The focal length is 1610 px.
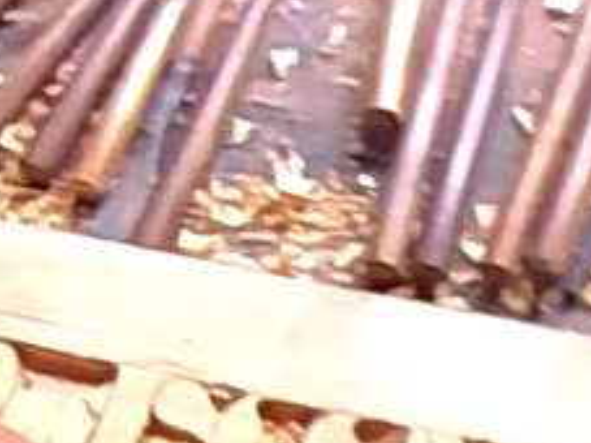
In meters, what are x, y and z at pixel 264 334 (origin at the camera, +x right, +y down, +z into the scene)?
(-0.011, 0.042, 0.593)

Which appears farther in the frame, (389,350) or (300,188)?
(300,188)

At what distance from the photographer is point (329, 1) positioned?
30.58 inches

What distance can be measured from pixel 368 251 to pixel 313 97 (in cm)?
10.1

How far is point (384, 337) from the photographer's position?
1.935ft

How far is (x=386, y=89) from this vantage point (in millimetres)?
728

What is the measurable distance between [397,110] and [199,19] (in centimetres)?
11.7

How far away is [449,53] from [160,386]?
240 millimetres

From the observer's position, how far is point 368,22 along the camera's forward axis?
77.2 centimetres

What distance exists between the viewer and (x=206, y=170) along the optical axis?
721 millimetres

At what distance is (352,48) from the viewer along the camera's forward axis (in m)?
0.754

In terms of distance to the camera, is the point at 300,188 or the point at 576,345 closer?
the point at 576,345

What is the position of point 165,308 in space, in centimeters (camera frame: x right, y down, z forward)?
(-4.9, 3.3, 60.3)

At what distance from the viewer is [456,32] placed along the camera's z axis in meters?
0.752

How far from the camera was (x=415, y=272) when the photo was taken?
26.08 inches

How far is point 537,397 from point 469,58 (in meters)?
0.221

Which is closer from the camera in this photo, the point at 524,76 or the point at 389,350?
the point at 389,350

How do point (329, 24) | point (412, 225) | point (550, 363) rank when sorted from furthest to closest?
point (329, 24)
point (412, 225)
point (550, 363)

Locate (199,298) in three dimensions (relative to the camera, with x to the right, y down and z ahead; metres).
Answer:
(-0.036, 0.029, 0.604)

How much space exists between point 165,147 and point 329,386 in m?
0.192

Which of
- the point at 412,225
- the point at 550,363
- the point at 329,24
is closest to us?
the point at 550,363

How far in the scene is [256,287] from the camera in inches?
23.95

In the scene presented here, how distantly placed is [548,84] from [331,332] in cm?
19.2
